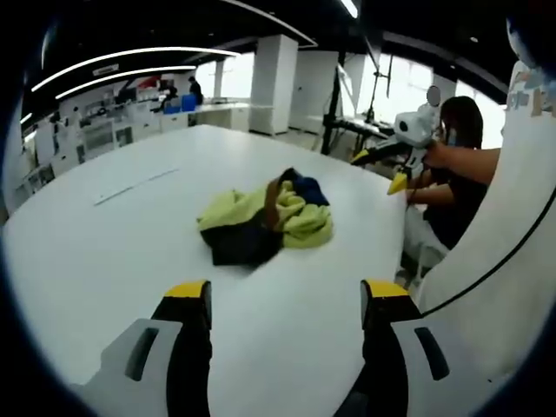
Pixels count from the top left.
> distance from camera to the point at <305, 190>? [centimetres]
about 33.3 cm
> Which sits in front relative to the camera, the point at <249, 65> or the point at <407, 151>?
the point at <407, 151>
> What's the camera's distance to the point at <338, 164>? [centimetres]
about 61.2 cm
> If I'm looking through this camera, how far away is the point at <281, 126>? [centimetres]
about 434.8 cm
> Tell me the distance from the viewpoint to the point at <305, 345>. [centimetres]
about 15.0 cm
